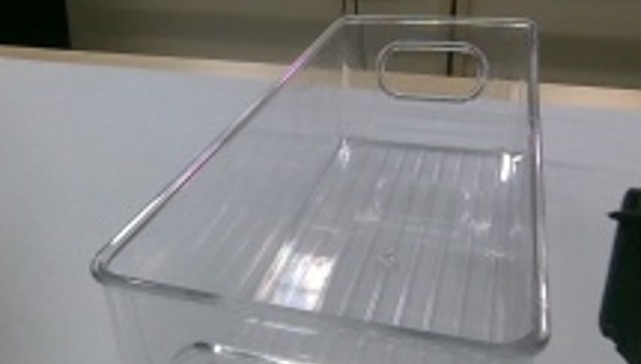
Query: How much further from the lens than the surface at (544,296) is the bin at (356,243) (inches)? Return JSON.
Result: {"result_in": 6.1}
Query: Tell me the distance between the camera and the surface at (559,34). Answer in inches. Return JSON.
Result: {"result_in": 59.3}
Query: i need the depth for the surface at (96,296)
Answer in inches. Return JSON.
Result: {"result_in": 10.2}
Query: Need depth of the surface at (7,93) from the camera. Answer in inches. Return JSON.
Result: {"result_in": 18.9}
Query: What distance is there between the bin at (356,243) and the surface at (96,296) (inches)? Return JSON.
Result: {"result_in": 4.5}
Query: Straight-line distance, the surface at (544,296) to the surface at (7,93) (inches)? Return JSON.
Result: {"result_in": 18.0}
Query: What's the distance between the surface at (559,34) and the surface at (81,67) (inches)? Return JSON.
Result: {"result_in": 48.5}
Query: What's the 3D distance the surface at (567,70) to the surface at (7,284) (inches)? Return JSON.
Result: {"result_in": 58.1}
